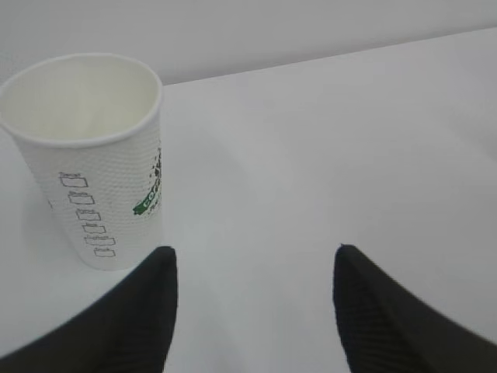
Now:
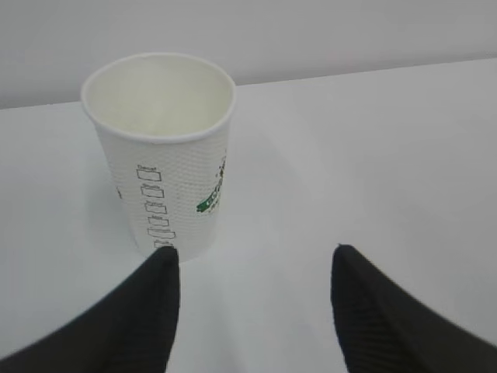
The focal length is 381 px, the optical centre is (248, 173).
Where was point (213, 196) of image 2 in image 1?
[150, 197]
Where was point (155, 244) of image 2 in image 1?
[96, 252]
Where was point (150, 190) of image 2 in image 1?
[78, 197]
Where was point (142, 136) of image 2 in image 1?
[58, 141]
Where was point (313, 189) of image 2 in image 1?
[258, 180]
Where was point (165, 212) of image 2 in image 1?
[98, 219]
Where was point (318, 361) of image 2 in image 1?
[269, 348]
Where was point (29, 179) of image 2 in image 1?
out of view
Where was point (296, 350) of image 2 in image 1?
[247, 340]
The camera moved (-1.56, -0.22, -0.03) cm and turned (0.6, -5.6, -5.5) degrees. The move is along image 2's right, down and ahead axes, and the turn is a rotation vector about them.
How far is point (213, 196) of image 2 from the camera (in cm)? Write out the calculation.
In image 1: (150, 197)
Lens distortion: small
Without the rotation = (150, 197) rotated by (-0.6, 5.6, 5.5) degrees = (187, 193)
Shift in x = 187 - 213 = -26 px
Pixels from centre = 187 - 248 = -61 px
Depth = (focal length × move right - pixels from centre × move ahead) / shift = (381 × (-1.56) - (-61) × (-0.03)) / (-26) = (-594.36 - 1.83) / (-26) = -596.19 / (-26) = 22.9 cm
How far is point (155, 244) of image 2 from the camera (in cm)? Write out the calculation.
In image 1: (96, 252)
Lens distortion: small
Without the rotation = (96, 252) rotated by (-0.6, 5.6, 5.5) degrees = (131, 241)
Shift in x = 131 - 155 = -24 px
Pixels from centre = 131 - 248 = -117 px
Depth = (focal length × move right - pixels from centre × move ahead) / shift = (381 × (-1.56) - (-117) × (-0.03)) / (-24) = (-594.36 - 3.51) / (-24) = -597.87 / (-24) = 24.9 cm
